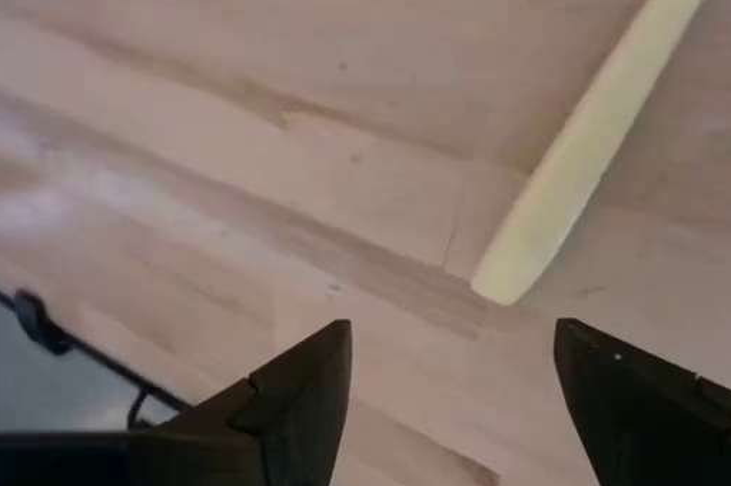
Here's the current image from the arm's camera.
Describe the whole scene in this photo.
A long, smooth, pale yellow object lies on a light wooden surface, running off the top edge of the view. Two black gripper fingers reach in from the bottom, one on each side. A thin black cable or rod-like shape is visible at the lower left, beside a grey area.
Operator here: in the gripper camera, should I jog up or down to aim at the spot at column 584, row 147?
up
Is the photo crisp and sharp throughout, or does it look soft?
The photo looks rather soft and slightly blurry.
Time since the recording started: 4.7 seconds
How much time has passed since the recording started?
4.7 seconds
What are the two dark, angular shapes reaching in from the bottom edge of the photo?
The gripper's fingers
